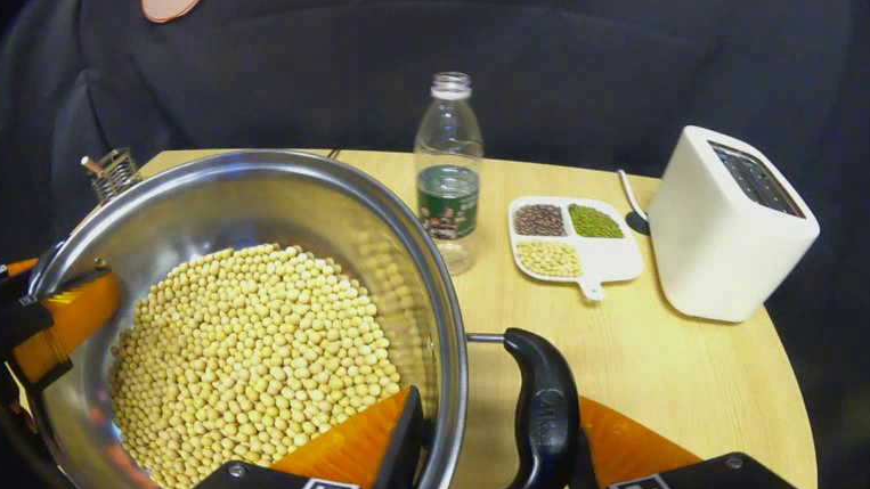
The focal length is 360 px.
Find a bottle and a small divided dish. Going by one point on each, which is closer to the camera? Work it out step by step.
Bottle: at (448, 137), depth ≈ 27.7 cm
Small divided dish: at (610, 259), depth ≈ 38.7 cm
Depths: 27.7 < 38.7
Closer: bottle
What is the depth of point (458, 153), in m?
0.285
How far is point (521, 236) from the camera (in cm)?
40.6
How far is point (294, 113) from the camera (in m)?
0.592
